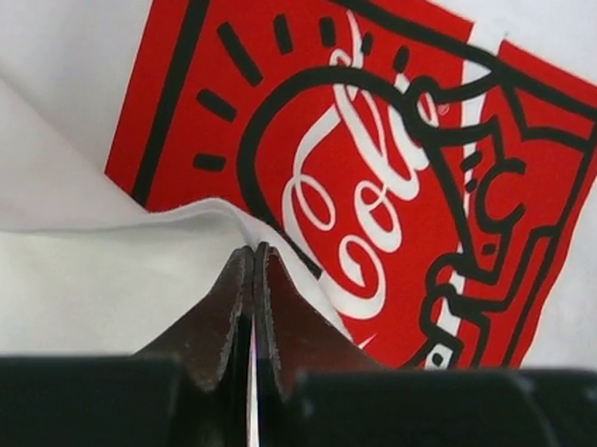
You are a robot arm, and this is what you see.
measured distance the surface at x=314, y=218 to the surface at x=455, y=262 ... 88 millimeters
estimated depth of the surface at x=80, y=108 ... 172 millimeters
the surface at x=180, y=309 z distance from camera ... 209 millimeters
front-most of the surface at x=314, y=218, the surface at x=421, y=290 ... The surface at x=314, y=218
